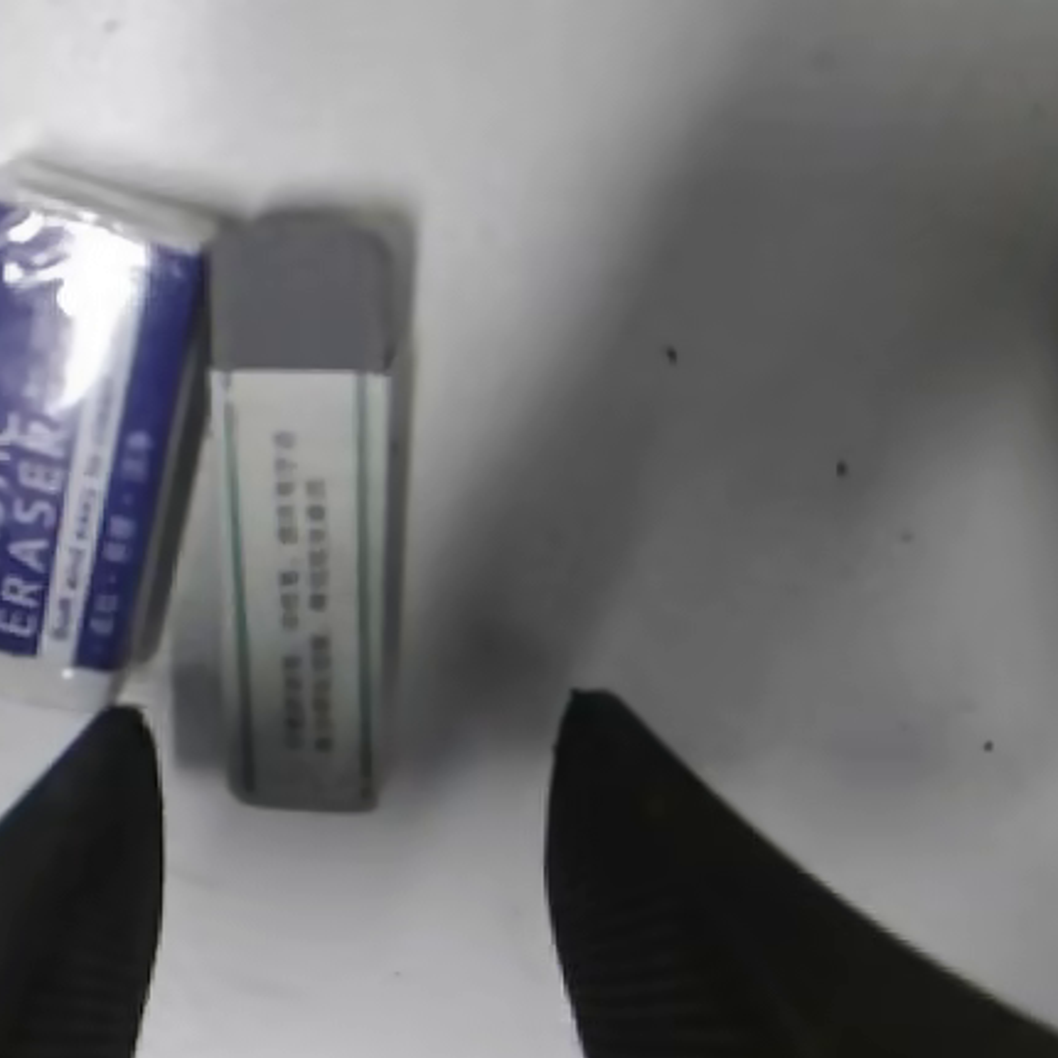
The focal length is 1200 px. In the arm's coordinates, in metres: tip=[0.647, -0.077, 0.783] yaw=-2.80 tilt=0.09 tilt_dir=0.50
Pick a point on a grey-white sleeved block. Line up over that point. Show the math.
Grey-white sleeved block: at (308, 569)
Spot straight below the gripper: (358, 798)
Error right in the picture ~ -0.004 m
Error up in the picture ~ 0.029 m
Picture right, in the arm's axes = (cos(yaw), sin(yaw)) = (cos(-2.80), sin(-2.80)) = (-0.942, -0.335)
Picture up, in the arm's axes = (-sin(yaw), cos(yaw)) = (0.335, -0.942)
Move = error right * picture right + error up * picture up = -0.004 * (-0.942, -0.335) + 0.029 * (0.335, -0.942) = (0.013, -0.026) m
Goal = tip + move = (0.647, -0.077) + (0.013, -0.026) = (0.660, -0.103) m
Distance to move = sqrt(0.013**2 + (-0.026)**2) = 0.029 m
Lined up before the move (within 0.02 m)? 0.029 >= 0.02, so no
